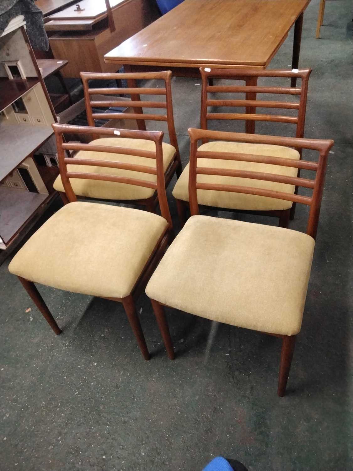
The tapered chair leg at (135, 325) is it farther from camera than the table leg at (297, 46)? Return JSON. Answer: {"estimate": false}
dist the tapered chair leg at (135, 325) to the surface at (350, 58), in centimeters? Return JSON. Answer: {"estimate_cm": 309.3}
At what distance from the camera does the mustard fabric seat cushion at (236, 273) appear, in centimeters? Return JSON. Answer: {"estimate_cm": 157.3}
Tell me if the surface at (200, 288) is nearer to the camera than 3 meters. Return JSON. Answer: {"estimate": true}
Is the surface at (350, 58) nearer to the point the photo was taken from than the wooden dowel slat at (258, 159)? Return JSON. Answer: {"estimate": false}
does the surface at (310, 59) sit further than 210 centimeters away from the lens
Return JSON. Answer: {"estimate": true}
